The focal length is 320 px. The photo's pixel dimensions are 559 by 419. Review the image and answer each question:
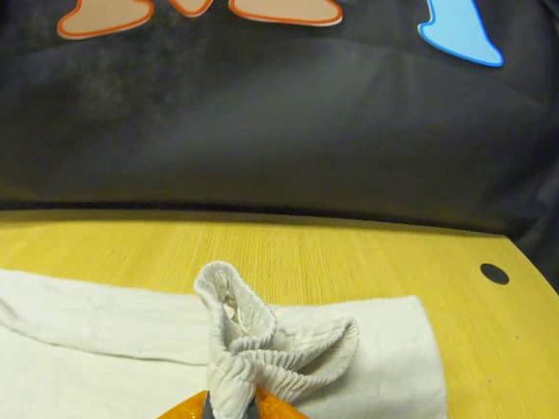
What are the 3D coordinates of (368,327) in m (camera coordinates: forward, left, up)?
(0.228, -0.076, -0.104)

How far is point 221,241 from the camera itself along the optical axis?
410 mm

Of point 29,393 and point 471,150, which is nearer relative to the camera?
point 29,393

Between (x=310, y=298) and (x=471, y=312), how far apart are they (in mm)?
206

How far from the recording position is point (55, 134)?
0.395 meters

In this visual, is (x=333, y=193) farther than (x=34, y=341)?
Yes

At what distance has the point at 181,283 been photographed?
0.312 metres

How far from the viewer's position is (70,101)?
37.3 centimetres

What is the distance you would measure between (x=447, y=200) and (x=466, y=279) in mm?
210

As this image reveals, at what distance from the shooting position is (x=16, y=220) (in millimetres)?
431

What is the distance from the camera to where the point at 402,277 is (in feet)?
1.202

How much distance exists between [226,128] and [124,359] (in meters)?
0.370

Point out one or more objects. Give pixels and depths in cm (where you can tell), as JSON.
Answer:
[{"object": "wooden table", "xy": [513, 372]}, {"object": "elastic waist", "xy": [271, 343]}, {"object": "white trousers", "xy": [57, 363], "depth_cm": 16.6}]

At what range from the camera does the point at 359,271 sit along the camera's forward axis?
0.373m

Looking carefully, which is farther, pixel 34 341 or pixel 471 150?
pixel 471 150

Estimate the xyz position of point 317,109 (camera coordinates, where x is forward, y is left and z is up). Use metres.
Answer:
(0.439, -0.061, 0.170)

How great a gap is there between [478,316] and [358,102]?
0.366 meters

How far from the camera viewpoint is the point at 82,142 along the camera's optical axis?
41.5 centimetres
